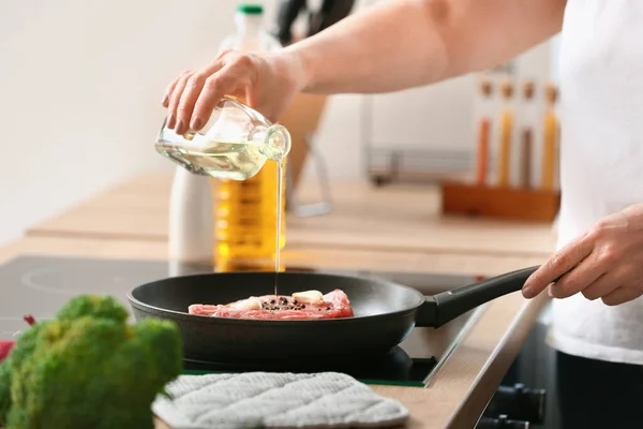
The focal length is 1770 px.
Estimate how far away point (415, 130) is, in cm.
319.4
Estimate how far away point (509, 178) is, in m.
2.76
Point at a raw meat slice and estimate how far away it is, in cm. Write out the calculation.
Pixel: (282, 306)
Endpoints: (188, 310), (348, 304)
Size in pixels = √((348 − 188)² + (310 − 304)²) = 160 px
Actual size ≈ 15.5 cm
Distance = focal length × actual size ÷ size in pixels = 1770 × 15.5 ÷ 160 = 171.5 cm
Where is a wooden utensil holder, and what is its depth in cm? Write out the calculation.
Pixel: (499, 202)
Endpoints: (442, 196), (559, 206)
Size in pixels = √((559 − 442)² + (206 − 196)²) = 117 px
Actual size ≈ 18.1 cm
Distance = focal length × actual size ÷ size in pixels = 1770 × 18.1 ÷ 117 = 273.8 cm
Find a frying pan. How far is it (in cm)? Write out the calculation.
Pixel: (304, 335)
Endpoints: (137, 319), (520, 286)
Size in pixels = √((520 − 137)² + (319 − 286)²) = 384 px
Actual size ≈ 35.7 cm
Distance = focal length × actual size ÷ size in pixels = 1770 × 35.7 ÷ 384 = 164.6 cm
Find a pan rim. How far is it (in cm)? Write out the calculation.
Pixel: (277, 321)
Endpoints: (129, 299), (422, 301)
Size in pixels = √((422 − 129)² + (301 − 299)²) = 293 px
Actual size ≈ 26.6 cm
Distance = focal length × actual size ÷ size in pixels = 1770 × 26.6 ÷ 293 = 160.7 cm
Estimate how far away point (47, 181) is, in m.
3.43
